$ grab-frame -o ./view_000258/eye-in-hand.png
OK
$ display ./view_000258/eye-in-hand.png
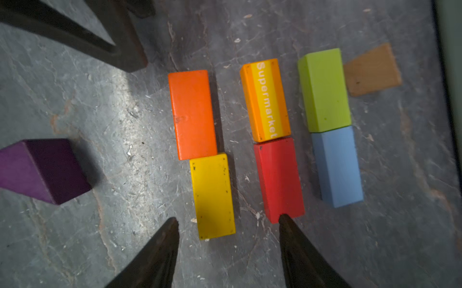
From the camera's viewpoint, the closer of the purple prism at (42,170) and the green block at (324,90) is the purple prism.
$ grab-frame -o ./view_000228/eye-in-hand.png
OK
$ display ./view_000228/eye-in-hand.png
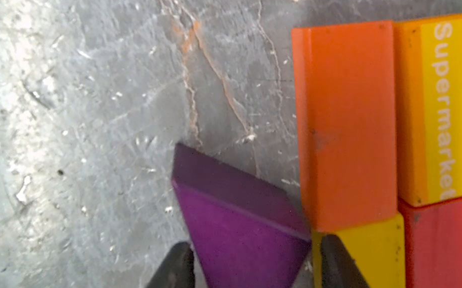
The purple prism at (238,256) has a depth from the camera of 9 cm.
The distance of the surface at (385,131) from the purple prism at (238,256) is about 6 cm.
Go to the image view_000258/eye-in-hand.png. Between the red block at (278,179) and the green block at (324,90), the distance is 8 cm.
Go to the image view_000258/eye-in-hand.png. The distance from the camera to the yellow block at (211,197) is 12 cm.
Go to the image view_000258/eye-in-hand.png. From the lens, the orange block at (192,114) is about 12 cm away.
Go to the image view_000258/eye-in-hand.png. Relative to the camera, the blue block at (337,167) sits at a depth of 13 cm.
